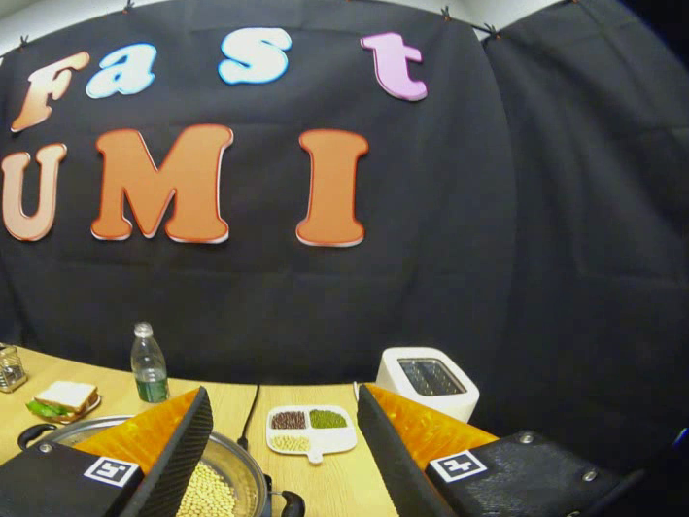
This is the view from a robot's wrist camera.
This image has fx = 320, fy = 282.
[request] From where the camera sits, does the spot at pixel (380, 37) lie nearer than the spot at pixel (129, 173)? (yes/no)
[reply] no
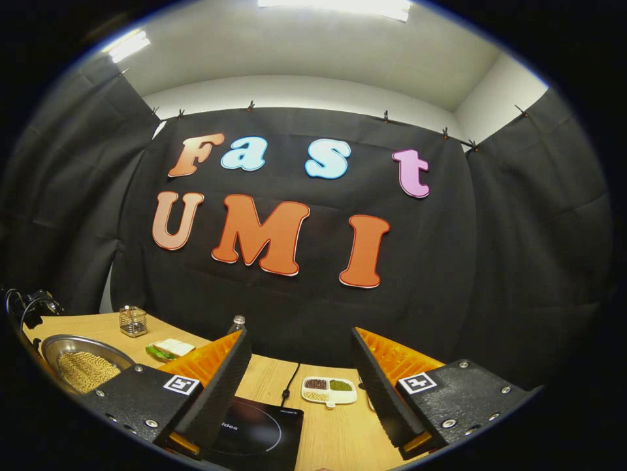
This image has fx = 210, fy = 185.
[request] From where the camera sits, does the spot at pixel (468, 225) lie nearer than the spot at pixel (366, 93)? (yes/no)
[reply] yes
